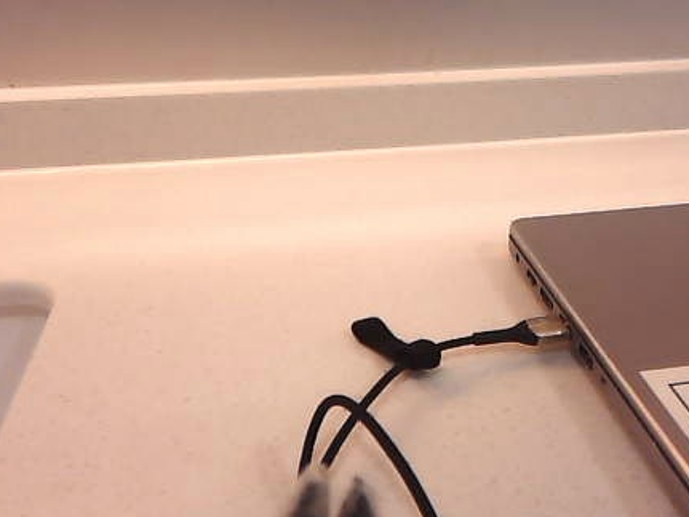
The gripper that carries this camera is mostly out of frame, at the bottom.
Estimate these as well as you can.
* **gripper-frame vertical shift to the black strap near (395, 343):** down by 5 inches
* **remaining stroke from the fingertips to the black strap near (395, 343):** 7 inches
